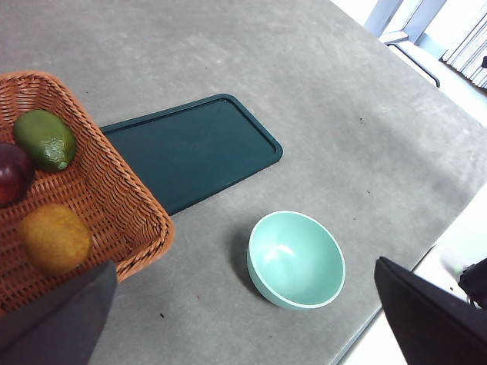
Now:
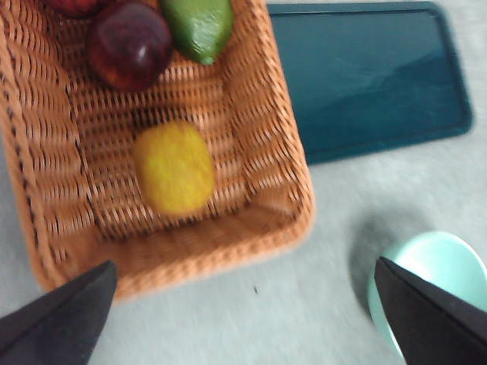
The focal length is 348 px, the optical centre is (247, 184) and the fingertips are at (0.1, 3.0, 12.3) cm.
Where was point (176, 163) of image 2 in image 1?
[52, 228]
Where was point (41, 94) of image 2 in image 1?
out of view
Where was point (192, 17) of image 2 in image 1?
[41, 140]
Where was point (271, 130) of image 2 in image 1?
[123, 189]
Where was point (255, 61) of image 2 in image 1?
[97, 153]
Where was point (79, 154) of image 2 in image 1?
out of view
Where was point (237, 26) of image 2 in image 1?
[78, 139]
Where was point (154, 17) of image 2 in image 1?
[11, 147]
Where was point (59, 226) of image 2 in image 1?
out of view
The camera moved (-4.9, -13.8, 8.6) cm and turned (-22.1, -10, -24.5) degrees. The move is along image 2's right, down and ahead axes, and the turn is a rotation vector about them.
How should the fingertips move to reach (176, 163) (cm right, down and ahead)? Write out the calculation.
Same point in image 1: (52, 228)
Lens distortion: small
Without the rotation = (52, 228) rotated by (22.1, 10, 24.5) degrees = (142, 24)
Disparity in y = 24 - 163 = -139 px
Pixels from centre = 24 - 184 = -160 px
Depth = (focal length * move down - pixels from centre * move ahead) / disparity = (348 * (-13.8) - (-160) * 8.6) / (-139) = (-4802.4 - (-1376)) / (-139) = -3426.4 / (-139) = 24.7 cm
Right of the camera = (x - centre x) * depth / focal length = (176 - 247) * 24.7 / 348 = -5.0 cm
Down from the camera = (y - centre y) * depth / focal length = (163 - 184) * 24.7 / 348 = -1.5 cm
From the fingertips = (right, down, depth) - fingertips = (-5.0, -1.5, 24.7) - (0.1, 3.0, 12.3) = (-5.1, -4.5, 12.4) cm
Between the fingers? no
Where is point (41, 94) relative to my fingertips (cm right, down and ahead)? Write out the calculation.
Same point in image 1: out of view, so can't triangulate
Depth by eye ≈ 24.3 cm
Right of the camera = (x - centre x) * depth / focal length = (41 - 247) * 24.3 / 348 = -14.4 cm
Down from the camera = (y - centre y) * depth / focal length = (94 - 184) * 24.3 / 348 = -6.3 cm
From the fingertips = (right, down, depth) - fingertips = (-14.4, -6.3, 24.3) - (0.1, 3.0, 12.3) = (-14.5, -9.3, 12.0) cm
Between the fingers? no
